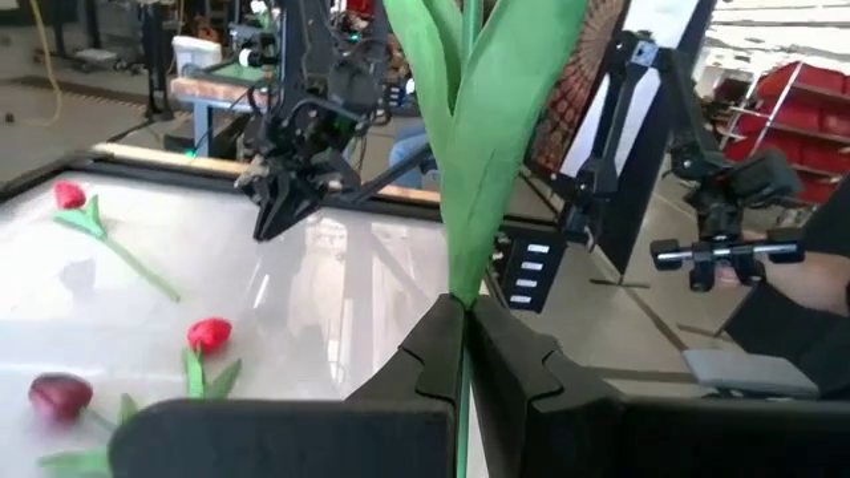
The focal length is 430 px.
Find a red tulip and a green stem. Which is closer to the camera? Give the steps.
Red tulip: at (60, 391), depth ≈ 34.9 cm
Green stem: at (142, 271), depth ≈ 54.6 cm
Comparison: 34.9 < 54.6
Closer to the camera: red tulip
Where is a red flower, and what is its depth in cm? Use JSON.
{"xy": [207, 333], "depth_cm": 44.5}
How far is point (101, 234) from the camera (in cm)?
59.1
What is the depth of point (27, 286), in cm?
48.1
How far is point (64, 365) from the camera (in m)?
0.400
